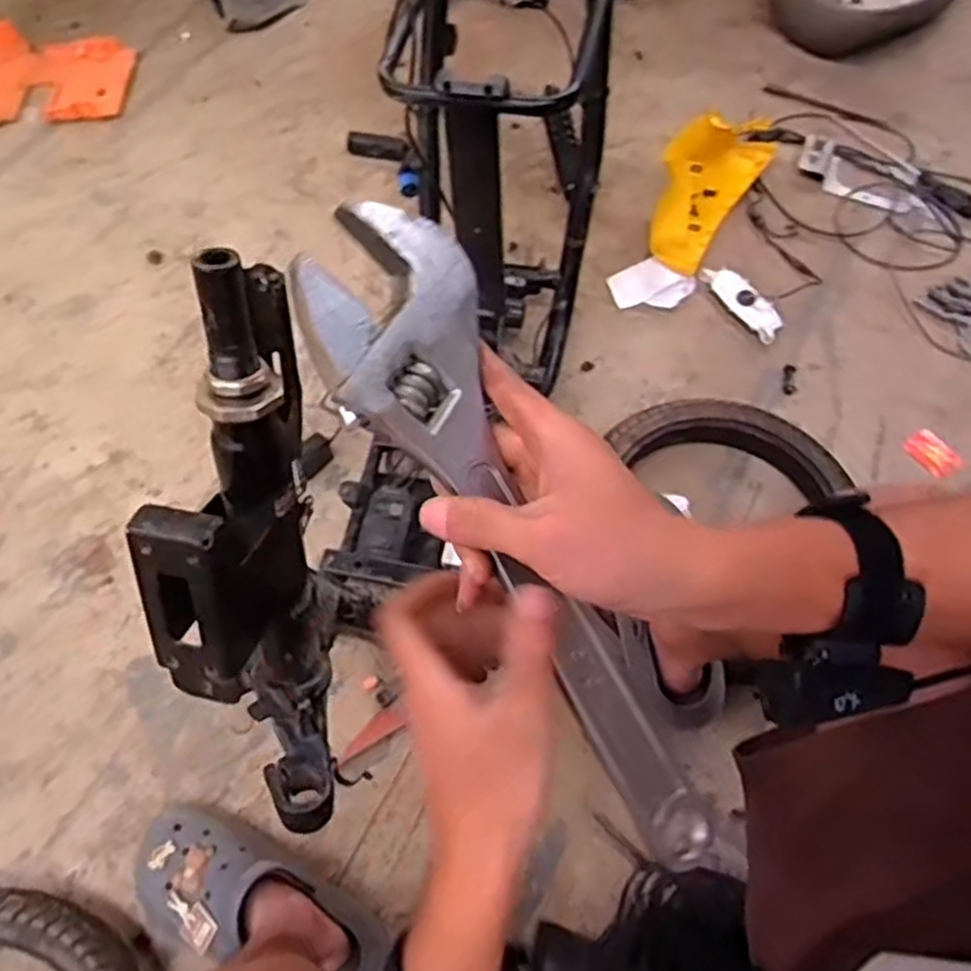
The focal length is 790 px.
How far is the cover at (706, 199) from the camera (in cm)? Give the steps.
Opposite edges: (767, 120), (668, 269)
Actual span across the view ≈ 27.9 cm
Span in pixels = √((767 − 668)² + (269 − 120)²) = 179 px
Distance from the camera = focal length × actual span / span in pixels = 790 × 27.9 / 179 = 123.1 cm
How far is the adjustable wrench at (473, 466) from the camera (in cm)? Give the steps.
Opposite edges: (373, 199), (664, 865)
Actual span across the view ≈ 34.4 cm
Span in pixels = √((664 − 373)² + (865 − 199)²) = 727 px
Distance from the camera = focal length × actual span / span in pixels = 790 × 34.4 / 727 = 37.4 cm
